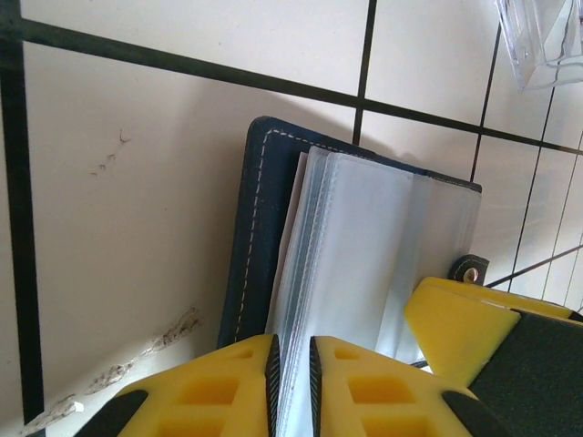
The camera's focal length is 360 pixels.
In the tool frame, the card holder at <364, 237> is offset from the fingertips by 2.5 cm right, 1.0 cm up and 4.4 cm forward.
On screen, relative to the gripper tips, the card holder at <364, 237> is higher.
